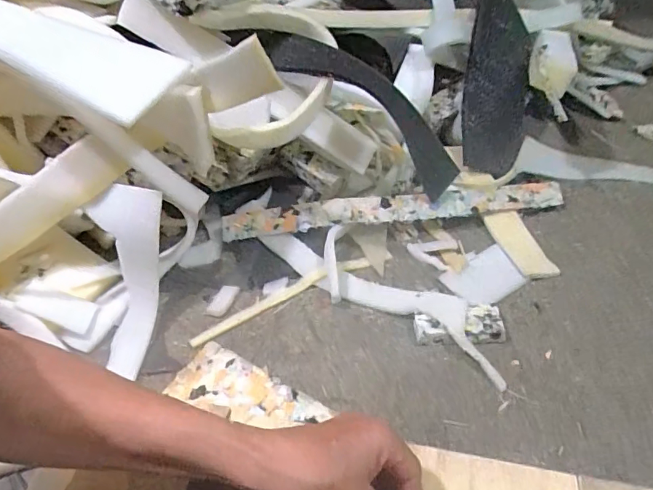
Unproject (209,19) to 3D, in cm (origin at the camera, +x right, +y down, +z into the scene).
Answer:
(-14.7, -28.2, 59.2)

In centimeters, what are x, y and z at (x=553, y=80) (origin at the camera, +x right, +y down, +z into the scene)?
(32.1, -23.2, 67.0)

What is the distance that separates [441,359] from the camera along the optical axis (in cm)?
54.0

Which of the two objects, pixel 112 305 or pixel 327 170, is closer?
pixel 112 305

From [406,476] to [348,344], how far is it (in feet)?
0.767

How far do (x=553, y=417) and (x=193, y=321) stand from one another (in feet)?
1.417

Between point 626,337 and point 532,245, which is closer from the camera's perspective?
point 626,337

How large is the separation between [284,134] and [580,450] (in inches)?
18.52

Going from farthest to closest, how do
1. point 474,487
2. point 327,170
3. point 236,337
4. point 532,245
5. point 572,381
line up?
1. point 327,170
2. point 532,245
3. point 236,337
4. point 572,381
5. point 474,487

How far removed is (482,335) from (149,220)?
410 millimetres

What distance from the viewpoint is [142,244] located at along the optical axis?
57.0 cm

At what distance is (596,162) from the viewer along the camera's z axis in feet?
2.625

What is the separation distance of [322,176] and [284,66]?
16.5cm

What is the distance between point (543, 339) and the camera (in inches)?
21.82

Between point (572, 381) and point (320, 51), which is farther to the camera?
point (320, 51)

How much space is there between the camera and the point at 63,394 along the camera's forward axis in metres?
0.304

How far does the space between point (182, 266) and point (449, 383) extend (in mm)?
385

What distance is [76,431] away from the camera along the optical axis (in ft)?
0.995

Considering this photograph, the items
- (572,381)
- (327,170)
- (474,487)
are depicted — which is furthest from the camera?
(327,170)

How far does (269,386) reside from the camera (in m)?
0.490

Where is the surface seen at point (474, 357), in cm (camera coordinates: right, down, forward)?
(16.8, 12.7, 53.8)

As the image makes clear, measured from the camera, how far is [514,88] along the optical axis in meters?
0.822

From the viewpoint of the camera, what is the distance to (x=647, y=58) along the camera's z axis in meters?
1.111
